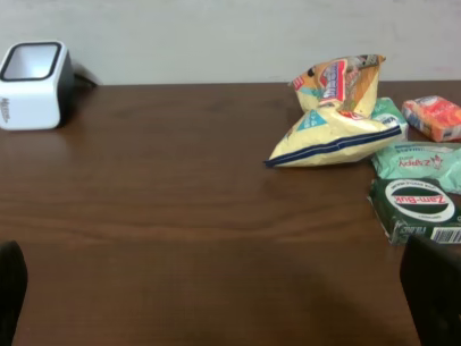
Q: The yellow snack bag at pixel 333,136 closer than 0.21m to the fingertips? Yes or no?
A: No.
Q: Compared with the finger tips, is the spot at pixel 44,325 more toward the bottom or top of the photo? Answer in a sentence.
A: The spot at pixel 44,325 is nearer the bottom of the photo than the finger tips.
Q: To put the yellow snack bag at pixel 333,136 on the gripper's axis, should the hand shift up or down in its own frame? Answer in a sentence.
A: For pointing at the yellow snack bag at pixel 333,136, the required vertical shift in the gripper frame is down.
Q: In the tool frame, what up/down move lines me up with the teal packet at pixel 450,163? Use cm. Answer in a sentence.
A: In the gripper frame, the vertical correction needed to align with the teal packet at pixel 450,163 is 10.4cm down.
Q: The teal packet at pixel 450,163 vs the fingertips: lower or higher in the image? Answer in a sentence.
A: The teal packet at pixel 450,163 is higher in the image.
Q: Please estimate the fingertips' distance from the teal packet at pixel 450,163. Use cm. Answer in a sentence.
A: The distance separating the teal packet at pixel 450,163 from the fingertips is 36.7cm.
